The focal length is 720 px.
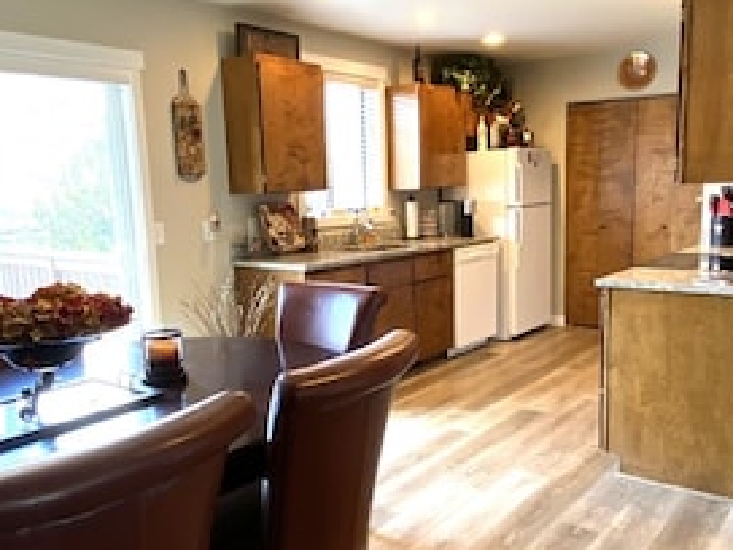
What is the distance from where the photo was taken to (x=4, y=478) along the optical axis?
0.96 m

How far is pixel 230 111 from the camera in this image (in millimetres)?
4307

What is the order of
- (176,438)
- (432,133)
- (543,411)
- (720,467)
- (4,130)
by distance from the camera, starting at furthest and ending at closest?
1. (432,133)
2. (543,411)
3. (4,130)
4. (720,467)
5. (176,438)

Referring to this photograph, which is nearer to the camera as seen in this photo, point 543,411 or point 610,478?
point 610,478

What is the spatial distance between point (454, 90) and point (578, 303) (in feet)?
7.08

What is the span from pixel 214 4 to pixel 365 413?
329 centimetres

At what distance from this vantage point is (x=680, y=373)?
296 cm

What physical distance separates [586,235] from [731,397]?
3.46 m

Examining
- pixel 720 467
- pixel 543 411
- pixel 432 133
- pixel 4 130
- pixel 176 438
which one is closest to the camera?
pixel 176 438

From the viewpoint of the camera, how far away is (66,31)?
3.47 meters

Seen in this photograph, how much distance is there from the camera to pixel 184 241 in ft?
13.5

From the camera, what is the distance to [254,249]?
15.0ft

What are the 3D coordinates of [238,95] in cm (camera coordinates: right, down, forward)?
(-74, -104, 424)

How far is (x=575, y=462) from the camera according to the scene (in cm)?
332

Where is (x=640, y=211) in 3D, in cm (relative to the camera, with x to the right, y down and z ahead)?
(227, -51, 588)

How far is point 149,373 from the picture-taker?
2.04 m

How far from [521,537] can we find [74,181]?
276 cm

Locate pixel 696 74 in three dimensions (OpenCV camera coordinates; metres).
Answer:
(1.31, -0.79, 2.82)

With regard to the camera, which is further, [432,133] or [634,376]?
[432,133]

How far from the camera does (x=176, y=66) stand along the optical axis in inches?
158

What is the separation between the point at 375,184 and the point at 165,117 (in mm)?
1986

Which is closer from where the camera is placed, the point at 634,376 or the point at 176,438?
the point at 176,438

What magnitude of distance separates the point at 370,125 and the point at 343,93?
36cm
